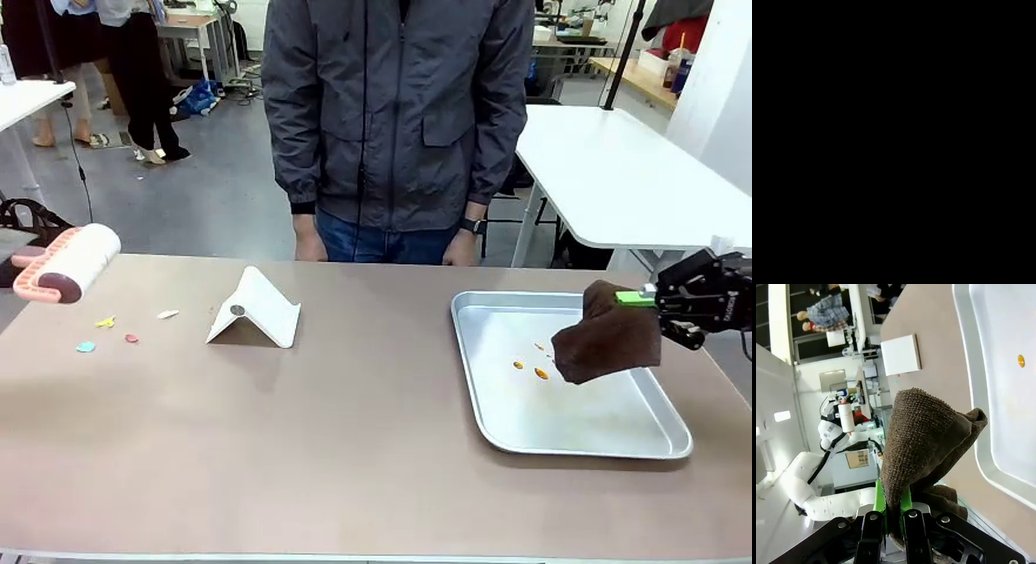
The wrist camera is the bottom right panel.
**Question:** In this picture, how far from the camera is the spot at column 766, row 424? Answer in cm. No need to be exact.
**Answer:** 329 cm

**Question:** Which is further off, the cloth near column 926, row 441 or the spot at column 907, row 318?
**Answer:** The spot at column 907, row 318

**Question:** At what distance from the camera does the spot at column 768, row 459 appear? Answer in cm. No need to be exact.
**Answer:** 302 cm

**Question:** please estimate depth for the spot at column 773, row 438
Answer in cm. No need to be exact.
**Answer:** 346 cm

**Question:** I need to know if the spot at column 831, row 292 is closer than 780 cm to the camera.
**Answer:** Yes

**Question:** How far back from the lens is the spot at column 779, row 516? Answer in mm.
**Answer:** 2786 mm

